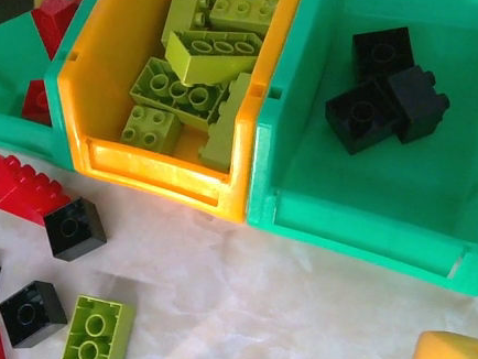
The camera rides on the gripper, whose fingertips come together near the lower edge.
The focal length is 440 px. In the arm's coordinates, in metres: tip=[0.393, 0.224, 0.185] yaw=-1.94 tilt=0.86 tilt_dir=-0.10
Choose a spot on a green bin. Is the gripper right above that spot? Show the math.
Green bin: pixel (364, 225)
Going straight down, the gripper lands at: (288, 355)
Gap right in the image ≈ 0.047 m
Gap up in the image ≈ 0.061 m
Image right, in the arm's axes = (cos(yaw), sin(yaw)) = (cos(-1.94), sin(-1.94)) = (-0.361, -0.933)
Image up, in the arm's axes = (-sin(yaw), cos(yaw)) = (0.933, -0.361)
Move = gap right * image right + gap up * image up = 0.047 * (-0.361, -0.933) + 0.061 * (0.933, -0.361) = (0.040, -0.066) m
Goal = tip + move = (0.393, 0.224) + (0.040, -0.066) = (0.433, 0.158) m
Length of the move = sqrt(0.040^2 + (-0.066)^2) = 0.077 m
Lined up (within 0.02 m)? 0.077 >= 0.02, so no
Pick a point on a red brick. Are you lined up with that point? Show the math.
Red brick: pixel (20, 186)
Going straight down, the gripper lands at: (288, 355)
Gap right in the image ≈ -0.146 m
Gap up in the image ≈ 0.098 m
Image right, in the arm's axes = (cos(yaw), sin(yaw)) = (cos(-1.94), sin(-1.94)) = (-0.361, -0.933)
Image up, in the arm's axes = (-sin(yaw), cos(yaw)) = (0.933, -0.361)
Move = gap right * image right + gap up * image up = -0.146 * (-0.361, -0.933) + 0.098 * (0.933, -0.361) = (0.144, 0.101) m
Goal = tip + move = (0.393, 0.224) + (0.144, 0.101) = (0.537, 0.325) m
Length of the move = sqrt(0.144^2 + 0.101^2) = 0.176 m
Lined up (within 0.02 m)? 0.176 >= 0.02, so no
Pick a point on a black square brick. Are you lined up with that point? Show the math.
Black square brick: pixel (75, 226)
Going straight down, the gripper lands at: (288, 355)
Gap right in the image ≈ -0.130 m
Gap up in the image ≈ 0.082 m
Image right, in the arm's axes = (cos(yaw), sin(yaw)) = (cos(-1.94), sin(-1.94)) = (-0.361, -0.933)
Image up, in the arm's axes = (-sin(yaw), cos(yaw)) = (0.933, -0.361)
Move = gap right * image right + gap up * image up = -0.130 * (-0.361, -0.933) + 0.082 * (0.933, -0.361) = (0.123, 0.092) m
Goal = tip + move = (0.393, 0.224) + (0.123, 0.092) = (0.516, 0.316) m
Length of the move = sqrt(0.123^2 + 0.092^2) = 0.154 m
Lined up (within 0.02 m)? 0.154 >= 0.02, so no
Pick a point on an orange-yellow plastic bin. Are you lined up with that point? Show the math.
Orange-yellow plastic bin: pixel (160, 169)
Going straight down, the gripper lands at: (288, 355)
Gap right in the image ≈ -0.061 m
Gap up in the image ≈ 0.105 m
Image right, in the arm's axes = (cos(yaw), sin(yaw)) = (cos(-1.94), sin(-1.94)) = (-0.361, -0.933)
Image up, in the arm's axes = (-sin(yaw), cos(yaw)) = (0.933, -0.361)
Move = gap right * image right + gap up * image up = -0.061 * (-0.361, -0.933) + 0.105 * (0.933, -0.361) = (0.120, 0.019) m
Goal = tip + move = (0.393, 0.224) + (0.120, 0.019) = (0.513, 0.243) m
Length of the move = sqrt(0.120^2 + 0.019^2) = 0.121 m
Lined up (within 0.02 m)? 0.121 >= 0.02, so no
